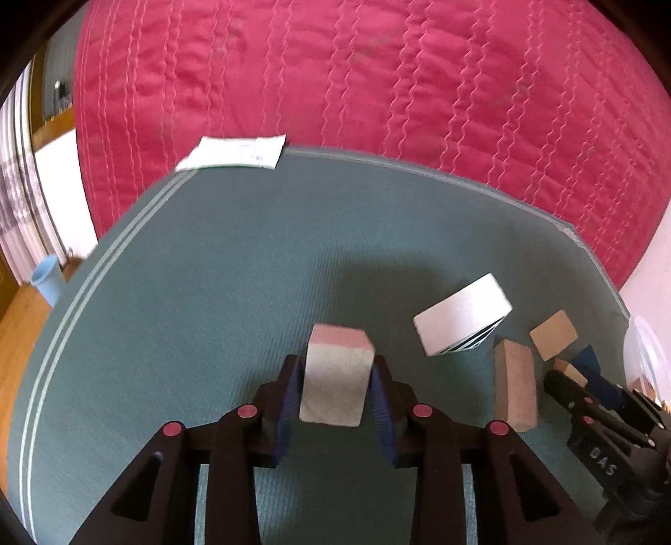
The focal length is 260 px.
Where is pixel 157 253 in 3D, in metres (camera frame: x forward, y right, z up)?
(0.176, -0.150, 0.035)

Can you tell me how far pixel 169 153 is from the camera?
35.6 centimetres

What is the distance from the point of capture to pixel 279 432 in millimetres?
73

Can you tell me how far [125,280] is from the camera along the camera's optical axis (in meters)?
0.152

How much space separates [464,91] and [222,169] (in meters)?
0.384

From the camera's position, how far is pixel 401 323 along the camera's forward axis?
16.3 cm

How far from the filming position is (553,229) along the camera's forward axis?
344mm

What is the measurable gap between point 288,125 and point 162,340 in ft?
1.202

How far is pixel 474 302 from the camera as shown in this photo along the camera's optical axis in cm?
14.2

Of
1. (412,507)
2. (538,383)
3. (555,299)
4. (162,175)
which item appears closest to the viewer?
(412,507)

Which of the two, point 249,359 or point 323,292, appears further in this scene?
point 323,292

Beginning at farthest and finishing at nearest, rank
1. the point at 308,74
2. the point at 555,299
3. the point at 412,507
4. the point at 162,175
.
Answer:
the point at 162,175 → the point at 308,74 → the point at 555,299 → the point at 412,507

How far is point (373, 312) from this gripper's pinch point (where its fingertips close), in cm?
4.9

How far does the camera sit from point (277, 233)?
20.7 centimetres

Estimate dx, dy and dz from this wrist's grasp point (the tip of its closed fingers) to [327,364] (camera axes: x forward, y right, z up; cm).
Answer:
(-1.8, -0.4, 0.4)

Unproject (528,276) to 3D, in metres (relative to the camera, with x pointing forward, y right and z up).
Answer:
(0.225, 0.207, 0.019)

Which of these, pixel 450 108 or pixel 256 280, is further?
pixel 450 108

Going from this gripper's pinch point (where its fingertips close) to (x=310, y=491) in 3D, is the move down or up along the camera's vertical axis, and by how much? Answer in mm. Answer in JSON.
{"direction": "down", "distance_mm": 55}

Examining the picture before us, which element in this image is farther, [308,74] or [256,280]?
[308,74]

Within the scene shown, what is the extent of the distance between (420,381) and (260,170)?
0.952ft

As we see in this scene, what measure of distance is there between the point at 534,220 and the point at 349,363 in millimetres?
436

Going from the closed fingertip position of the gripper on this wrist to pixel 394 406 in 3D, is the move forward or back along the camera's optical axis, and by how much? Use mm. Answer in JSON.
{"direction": "back", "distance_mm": 49}

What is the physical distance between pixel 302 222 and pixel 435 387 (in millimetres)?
170

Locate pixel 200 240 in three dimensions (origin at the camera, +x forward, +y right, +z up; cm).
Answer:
(19.0, -11.4, 4.4)

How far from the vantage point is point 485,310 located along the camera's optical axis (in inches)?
5.38

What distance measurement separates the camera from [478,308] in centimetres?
14.0

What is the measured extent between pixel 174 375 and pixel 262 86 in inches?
16.10
